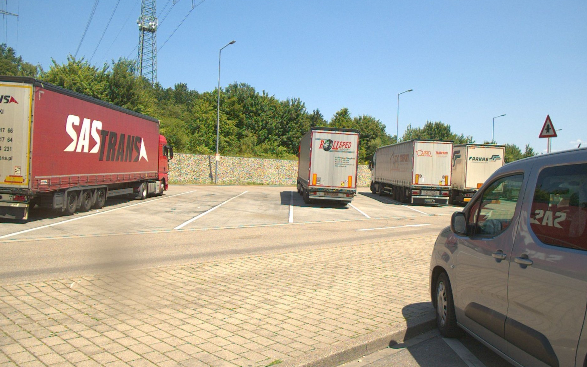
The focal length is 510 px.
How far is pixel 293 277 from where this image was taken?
740 cm

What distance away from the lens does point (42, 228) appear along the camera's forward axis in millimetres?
14454

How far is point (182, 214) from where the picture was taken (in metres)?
20.1

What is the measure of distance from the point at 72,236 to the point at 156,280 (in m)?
7.36

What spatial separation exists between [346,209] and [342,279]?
19029mm

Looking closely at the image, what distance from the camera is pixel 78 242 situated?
12038 mm

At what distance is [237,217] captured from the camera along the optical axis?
19773 mm

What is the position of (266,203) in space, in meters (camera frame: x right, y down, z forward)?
(-1.48, 1.04, 28.01)

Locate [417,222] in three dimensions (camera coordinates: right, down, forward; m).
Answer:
(4.86, 1.44, 19.97)

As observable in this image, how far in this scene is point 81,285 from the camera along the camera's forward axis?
21.2ft

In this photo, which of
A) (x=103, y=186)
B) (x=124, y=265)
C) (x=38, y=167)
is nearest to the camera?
(x=124, y=265)

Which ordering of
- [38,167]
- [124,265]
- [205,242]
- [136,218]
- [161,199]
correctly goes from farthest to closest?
[161,199]
[136,218]
[38,167]
[205,242]
[124,265]

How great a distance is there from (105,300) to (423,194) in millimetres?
28401

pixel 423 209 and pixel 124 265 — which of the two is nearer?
pixel 124 265

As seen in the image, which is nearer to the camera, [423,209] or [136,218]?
[136,218]

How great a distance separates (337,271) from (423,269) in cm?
150

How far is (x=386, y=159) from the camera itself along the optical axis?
134ft

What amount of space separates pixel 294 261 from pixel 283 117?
5109 centimetres

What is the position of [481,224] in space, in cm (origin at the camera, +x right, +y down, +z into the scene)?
(172, 36, 466)

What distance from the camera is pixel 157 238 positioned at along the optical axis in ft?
42.4

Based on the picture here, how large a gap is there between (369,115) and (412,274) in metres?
68.3

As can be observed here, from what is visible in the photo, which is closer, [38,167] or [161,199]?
[38,167]

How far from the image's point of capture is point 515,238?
151 inches
